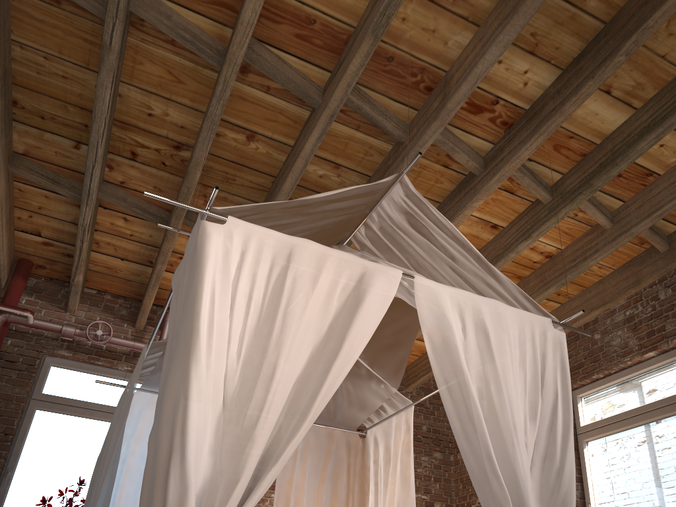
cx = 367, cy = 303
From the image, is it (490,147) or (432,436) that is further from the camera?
(432,436)

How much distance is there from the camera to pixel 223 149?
3.92m

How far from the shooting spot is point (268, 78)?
3436 millimetres

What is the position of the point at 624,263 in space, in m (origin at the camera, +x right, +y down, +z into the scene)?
(2.16, -0.34, 4.89)

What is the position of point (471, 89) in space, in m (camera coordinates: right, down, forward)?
(0.56, -1.16, 3.15)

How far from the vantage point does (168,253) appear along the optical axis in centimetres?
447

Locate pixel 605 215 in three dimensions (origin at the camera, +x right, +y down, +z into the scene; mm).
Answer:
(1736, -644, 4242)

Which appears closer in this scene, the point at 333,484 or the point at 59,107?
the point at 59,107

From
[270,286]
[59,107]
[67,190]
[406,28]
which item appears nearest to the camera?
[270,286]

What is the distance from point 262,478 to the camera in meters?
1.90

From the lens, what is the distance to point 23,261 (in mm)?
5032

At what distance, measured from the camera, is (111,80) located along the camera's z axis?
10.4ft

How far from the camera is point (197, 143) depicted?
3.53m

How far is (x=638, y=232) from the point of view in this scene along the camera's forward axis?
4126 millimetres

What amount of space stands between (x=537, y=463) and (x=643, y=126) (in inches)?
85.8

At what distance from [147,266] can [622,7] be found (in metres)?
4.04

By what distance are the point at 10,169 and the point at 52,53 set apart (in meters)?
1.04

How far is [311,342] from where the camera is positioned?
88.1 inches

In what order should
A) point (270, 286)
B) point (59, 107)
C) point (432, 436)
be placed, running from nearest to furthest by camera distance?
point (270, 286) < point (59, 107) < point (432, 436)

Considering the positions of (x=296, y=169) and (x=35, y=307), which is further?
(x=35, y=307)

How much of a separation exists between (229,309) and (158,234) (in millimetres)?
2921

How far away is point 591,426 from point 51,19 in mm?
4776

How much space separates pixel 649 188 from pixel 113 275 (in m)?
4.45
